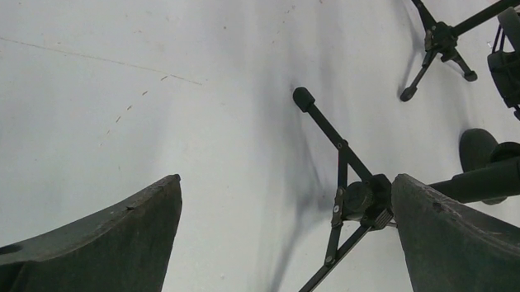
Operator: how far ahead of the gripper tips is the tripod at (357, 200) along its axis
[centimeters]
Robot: roughly 5.1 cm
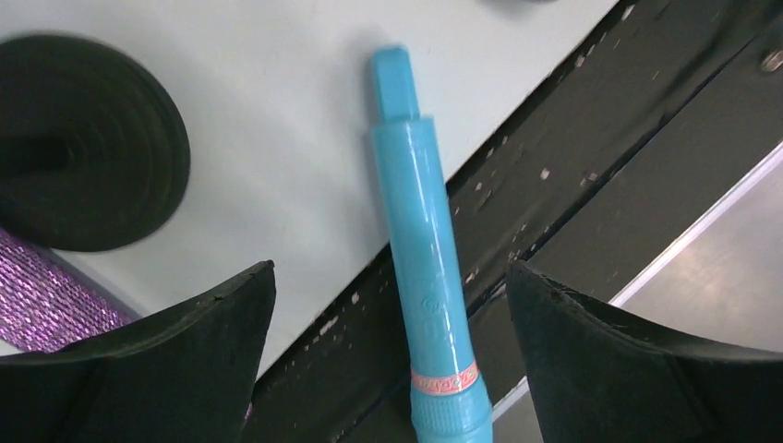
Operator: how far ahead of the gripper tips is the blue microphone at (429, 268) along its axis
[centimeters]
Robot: roughly 2.8 cm
